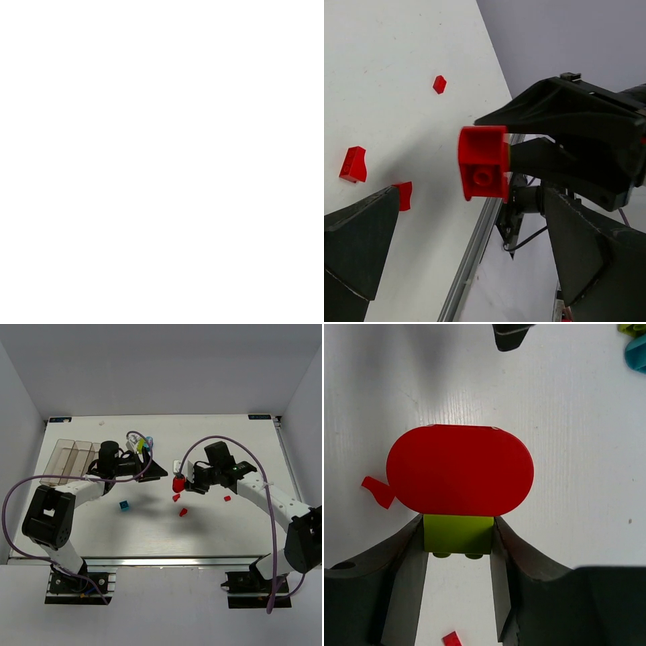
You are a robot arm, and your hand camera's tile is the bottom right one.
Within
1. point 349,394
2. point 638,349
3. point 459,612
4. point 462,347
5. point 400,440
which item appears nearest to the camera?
point 400,440

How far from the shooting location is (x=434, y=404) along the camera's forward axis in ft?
0.868

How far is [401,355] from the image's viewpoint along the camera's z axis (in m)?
0.250

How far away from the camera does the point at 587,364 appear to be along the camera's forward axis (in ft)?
1.051

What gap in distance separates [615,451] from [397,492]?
1.027 ft

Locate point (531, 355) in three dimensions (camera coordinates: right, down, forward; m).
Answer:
(0.052, -0.144, 0.295)

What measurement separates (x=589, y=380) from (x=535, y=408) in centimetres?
8.2

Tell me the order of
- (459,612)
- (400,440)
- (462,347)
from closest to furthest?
(400,440), (462,347), (459,612)

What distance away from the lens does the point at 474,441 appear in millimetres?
109

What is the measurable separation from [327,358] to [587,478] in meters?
0.309

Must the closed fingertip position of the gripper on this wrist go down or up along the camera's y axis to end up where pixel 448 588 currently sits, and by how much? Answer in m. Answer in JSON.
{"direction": "down", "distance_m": 0.095}

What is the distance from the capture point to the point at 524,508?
1.012ft

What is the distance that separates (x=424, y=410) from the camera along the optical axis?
10.31 inches

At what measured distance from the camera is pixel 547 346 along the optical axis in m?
0.301

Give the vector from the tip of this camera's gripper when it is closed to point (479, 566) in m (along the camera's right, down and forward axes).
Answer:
(0.008, 0.073, 0.147)

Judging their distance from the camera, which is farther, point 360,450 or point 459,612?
point 459,612

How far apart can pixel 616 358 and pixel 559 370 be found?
8.4 cm

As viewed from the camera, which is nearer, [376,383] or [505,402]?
[376,383]

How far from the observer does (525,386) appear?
29.6 centimetres

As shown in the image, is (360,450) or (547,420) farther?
(547,420)

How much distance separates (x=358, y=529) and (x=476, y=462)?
0.192 meters

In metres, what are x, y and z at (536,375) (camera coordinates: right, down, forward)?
(0.058, -0.123, 0.300)

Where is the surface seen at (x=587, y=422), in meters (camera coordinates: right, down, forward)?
(0.125, -0.076, 0.327)

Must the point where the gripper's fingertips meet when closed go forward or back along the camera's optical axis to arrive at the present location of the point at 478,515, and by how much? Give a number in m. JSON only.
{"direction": "back", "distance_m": 0.031}

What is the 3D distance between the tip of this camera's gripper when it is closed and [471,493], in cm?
3.9

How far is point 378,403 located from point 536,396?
0.171m

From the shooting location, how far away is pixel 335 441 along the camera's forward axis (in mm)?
237
